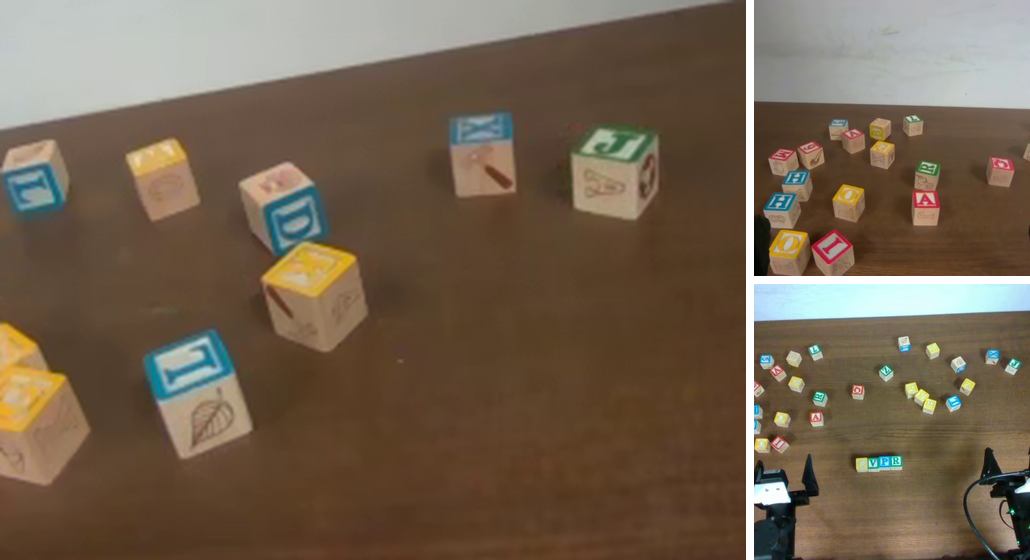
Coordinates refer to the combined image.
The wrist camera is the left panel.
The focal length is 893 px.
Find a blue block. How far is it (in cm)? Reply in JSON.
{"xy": [198, 388], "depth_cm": 32.7}
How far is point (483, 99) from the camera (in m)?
0.541
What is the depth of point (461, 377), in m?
0.344
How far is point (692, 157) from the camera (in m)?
0.441
